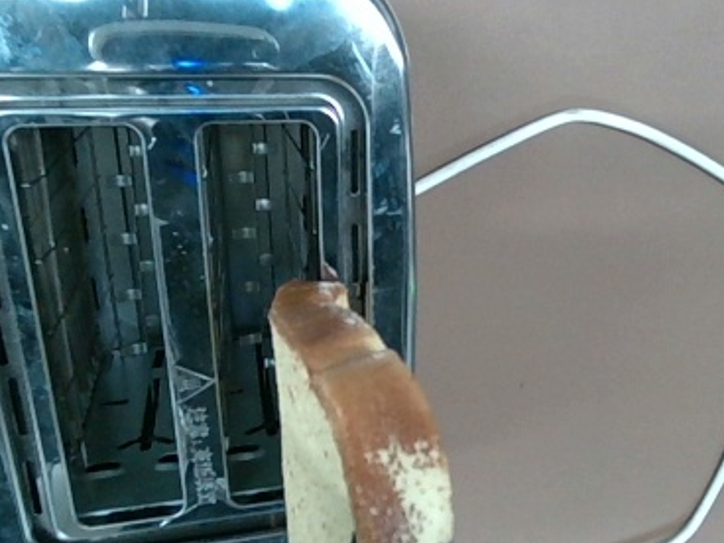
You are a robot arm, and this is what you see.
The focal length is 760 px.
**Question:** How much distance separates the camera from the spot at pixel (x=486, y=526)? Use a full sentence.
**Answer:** The range from the camera to the spot at pixel (x=486, y=526) is 20.9 in.

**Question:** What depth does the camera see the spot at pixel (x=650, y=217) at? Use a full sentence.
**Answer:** The depth of the spot at pixel (x=650, y=217) is 18.7 in.

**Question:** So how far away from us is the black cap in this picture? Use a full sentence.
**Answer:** The camera can't see the black cap from here.

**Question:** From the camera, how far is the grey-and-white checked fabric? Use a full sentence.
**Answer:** I don't see any grey-and-white checked fabric in this image.

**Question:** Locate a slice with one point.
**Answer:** (x=357, y=453)

